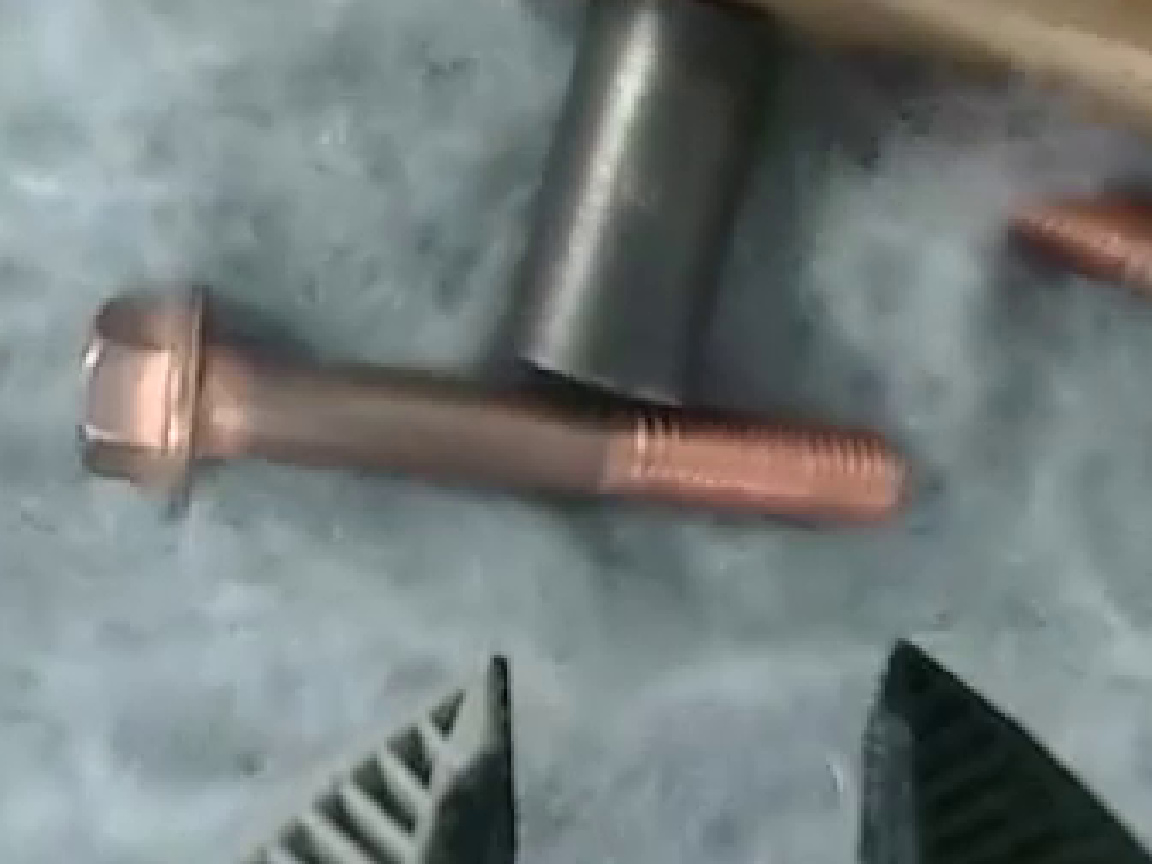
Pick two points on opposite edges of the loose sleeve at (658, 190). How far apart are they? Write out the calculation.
Real span ≈ 1.7 cm
Edges: (547, 160), (736, 211)
Span in pixels = √((736 − 547)² + (211 − 160)²) = 196 px
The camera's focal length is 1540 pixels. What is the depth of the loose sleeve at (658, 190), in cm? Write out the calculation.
Distance from the camera = focal length × real span / span in pixels = 1540 × 1.7 / 196 = 13.4 cm
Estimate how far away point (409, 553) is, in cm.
14.2
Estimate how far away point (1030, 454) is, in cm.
14.5
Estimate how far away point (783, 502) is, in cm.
13.9
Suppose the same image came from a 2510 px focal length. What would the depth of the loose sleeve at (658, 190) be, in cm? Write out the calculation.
Distance from the camera = focal length × real span / span in pixels = 2510 × 1.7 / 196 = 21.8 cm
